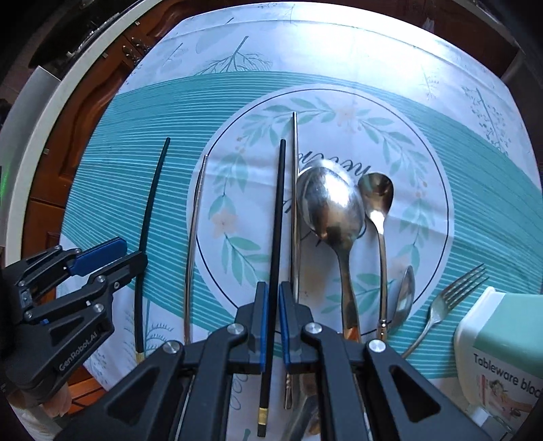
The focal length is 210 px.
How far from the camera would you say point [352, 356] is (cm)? approx. 6.5 centimetres
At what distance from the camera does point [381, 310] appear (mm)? approx. 109 millimetres
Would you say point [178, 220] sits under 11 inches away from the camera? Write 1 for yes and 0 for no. 1
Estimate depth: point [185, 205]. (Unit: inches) approx. 6.0 inches
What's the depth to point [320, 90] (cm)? approx. 14.5 centimetres
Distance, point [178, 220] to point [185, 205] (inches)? approx. 0.5 inches
